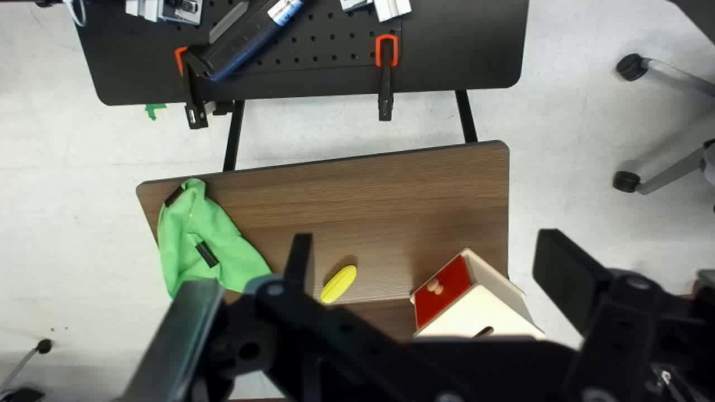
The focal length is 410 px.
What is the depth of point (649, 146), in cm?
123.1
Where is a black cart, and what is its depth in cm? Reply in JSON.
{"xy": [463, 49], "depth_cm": 54.6}
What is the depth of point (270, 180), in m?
0.667
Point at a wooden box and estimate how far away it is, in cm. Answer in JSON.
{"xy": [472, 313], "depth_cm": 57.3}
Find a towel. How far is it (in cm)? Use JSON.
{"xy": [227, 231], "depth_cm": 70.5}
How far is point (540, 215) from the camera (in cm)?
135.7
